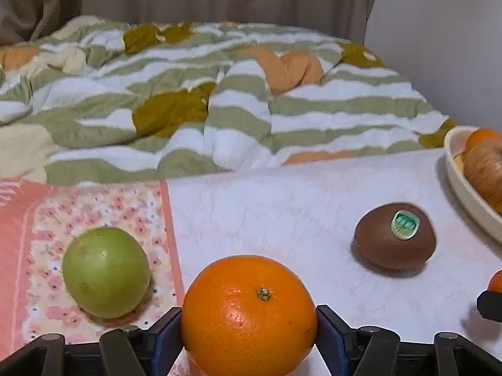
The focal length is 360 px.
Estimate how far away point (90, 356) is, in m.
0.094
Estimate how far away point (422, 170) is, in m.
0.341
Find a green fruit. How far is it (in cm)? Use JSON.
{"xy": [105, 267], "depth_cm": 18.0}
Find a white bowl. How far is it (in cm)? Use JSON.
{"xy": [491, 222], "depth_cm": 26.5}
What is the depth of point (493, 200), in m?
0.272
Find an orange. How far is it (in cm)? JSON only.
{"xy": [249, 319], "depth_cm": 12.4}
